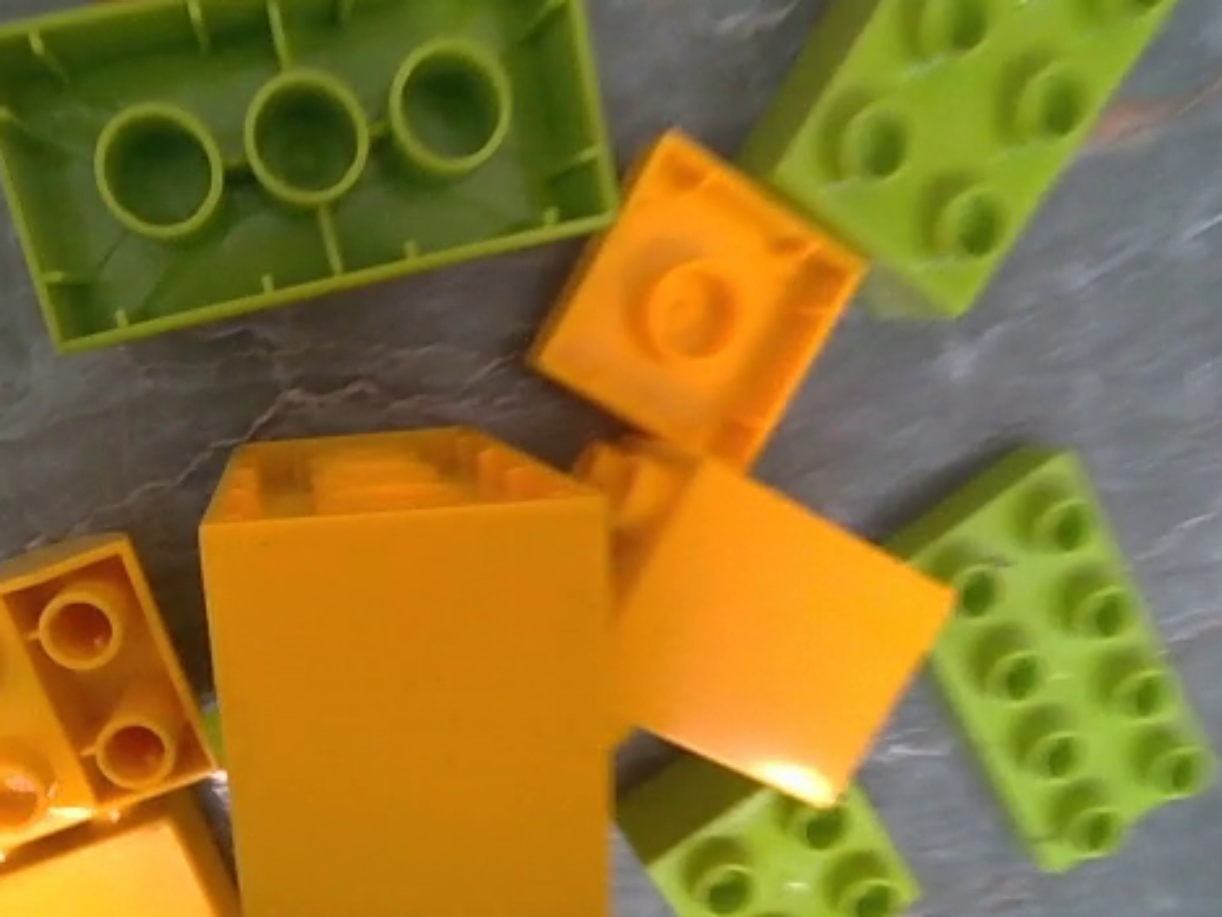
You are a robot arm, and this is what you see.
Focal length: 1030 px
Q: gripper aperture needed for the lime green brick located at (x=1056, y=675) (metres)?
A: 0.033 m
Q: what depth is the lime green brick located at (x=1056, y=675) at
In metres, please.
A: 0.156 m
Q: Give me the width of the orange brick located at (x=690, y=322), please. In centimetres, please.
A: 3.2 cm
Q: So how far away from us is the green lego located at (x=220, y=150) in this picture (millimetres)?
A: 115 mm
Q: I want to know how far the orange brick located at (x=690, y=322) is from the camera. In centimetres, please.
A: 13.3 cm
